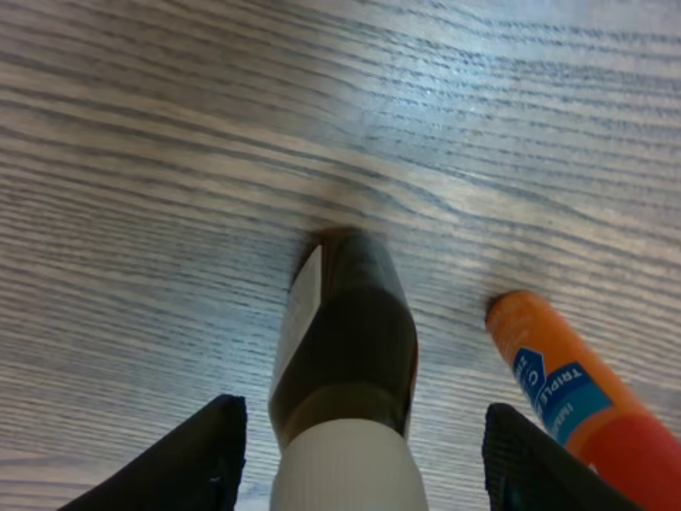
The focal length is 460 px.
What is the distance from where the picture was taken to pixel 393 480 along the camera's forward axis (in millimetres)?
79

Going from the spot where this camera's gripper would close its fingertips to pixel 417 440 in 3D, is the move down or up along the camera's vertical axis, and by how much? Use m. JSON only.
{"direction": "down", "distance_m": 0.052}

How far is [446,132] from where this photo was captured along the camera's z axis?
0.16 meters

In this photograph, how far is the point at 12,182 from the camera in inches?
6.50

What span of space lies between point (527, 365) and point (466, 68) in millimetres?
104

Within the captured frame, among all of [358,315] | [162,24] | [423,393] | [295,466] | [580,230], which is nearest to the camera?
[295,466]

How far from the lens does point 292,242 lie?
17.4cm

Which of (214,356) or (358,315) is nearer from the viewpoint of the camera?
(358,315)

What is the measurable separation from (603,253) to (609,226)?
0.01 meters

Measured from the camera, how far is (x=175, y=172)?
16.4cm

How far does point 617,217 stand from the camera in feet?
0.56

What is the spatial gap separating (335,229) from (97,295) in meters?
0.10

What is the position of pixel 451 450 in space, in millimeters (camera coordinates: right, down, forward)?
(53, 92, 213)

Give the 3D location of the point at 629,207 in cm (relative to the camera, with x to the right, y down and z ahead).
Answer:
(11.1, -1.8, 17.1)

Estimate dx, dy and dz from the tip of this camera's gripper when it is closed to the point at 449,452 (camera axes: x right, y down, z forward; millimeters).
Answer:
(47, 59, 119)

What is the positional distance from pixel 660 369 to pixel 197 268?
20.5 centimetres

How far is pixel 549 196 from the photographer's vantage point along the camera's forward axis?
6.64 inches

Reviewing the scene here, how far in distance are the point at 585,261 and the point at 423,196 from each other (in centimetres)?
7.2

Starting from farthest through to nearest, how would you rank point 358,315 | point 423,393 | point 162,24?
1. point 423,393
2. point 162,24
3. point 358,315

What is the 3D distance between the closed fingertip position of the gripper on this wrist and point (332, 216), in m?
0.09

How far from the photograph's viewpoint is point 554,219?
0.17m

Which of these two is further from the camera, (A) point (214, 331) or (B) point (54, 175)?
(A) point (214, 331)

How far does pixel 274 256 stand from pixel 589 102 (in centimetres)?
12.6

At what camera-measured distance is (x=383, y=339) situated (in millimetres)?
115

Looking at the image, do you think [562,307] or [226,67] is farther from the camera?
[562,307]

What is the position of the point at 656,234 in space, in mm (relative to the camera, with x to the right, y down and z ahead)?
(125, -8, 175)

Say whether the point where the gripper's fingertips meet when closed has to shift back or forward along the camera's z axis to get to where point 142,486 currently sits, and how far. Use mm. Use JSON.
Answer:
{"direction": "back", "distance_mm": 35}
